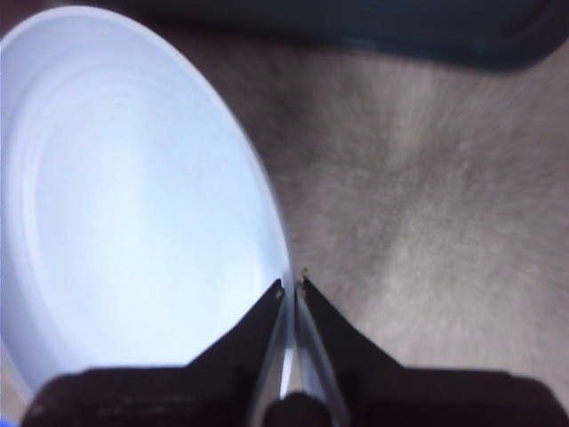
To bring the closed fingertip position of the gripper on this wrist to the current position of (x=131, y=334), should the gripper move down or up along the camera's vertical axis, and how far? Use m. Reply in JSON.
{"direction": "down", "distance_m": 0.027}

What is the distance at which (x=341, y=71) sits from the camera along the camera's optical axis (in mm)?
181

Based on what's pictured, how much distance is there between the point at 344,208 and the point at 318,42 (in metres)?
0.076

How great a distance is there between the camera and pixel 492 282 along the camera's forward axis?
0.175 meters

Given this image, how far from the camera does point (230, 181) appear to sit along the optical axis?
0.495 ft

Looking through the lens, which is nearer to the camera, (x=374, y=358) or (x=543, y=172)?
(x=374, y=358)

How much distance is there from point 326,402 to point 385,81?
0.140 m

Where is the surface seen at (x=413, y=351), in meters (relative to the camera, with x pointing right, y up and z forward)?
(0.057, -0.065, 0.189)

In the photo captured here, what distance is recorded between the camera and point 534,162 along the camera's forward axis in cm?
16.4

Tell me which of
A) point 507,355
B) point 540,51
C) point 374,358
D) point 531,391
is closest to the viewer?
point 531,391

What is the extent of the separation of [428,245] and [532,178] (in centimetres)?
5.0

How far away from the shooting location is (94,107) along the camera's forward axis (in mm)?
167

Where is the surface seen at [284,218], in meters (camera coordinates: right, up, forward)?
(-0.003, -0.003, 0.199)

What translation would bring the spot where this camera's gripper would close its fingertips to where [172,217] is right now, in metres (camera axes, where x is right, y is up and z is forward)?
(-0.051, 0.027, 0.046)

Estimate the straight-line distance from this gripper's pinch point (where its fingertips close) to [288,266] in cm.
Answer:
1.3

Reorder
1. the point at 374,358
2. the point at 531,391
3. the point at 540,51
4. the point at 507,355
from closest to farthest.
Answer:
the point at 531,391, the point at 374,358, the point at 540,51, the point at 507,355

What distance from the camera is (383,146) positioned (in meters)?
0.181

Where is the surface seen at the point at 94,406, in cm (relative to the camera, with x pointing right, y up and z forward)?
(-2.6, -2.6, 5.3)

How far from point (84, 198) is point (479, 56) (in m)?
0.181

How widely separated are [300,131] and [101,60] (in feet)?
0.286

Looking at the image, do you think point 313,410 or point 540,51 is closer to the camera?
point 313,410

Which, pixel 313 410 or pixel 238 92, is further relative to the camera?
pixel 238 92

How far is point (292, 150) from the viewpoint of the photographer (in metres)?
0.194

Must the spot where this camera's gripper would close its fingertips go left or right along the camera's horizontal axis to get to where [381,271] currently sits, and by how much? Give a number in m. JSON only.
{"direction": "right", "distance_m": 0.041}

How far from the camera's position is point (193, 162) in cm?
15.7

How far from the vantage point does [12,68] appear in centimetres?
16.2

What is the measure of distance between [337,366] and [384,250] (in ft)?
0.373
